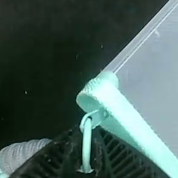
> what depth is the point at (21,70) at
198mm.
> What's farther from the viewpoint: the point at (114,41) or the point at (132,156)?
The point at (114,41).
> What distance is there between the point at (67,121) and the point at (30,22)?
74mm.
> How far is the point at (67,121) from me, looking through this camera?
199mm.
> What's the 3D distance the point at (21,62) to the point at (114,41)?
68mm.
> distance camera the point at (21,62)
199mm.
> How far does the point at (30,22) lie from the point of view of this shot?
200mm.
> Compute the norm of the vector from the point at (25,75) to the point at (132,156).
115mm.
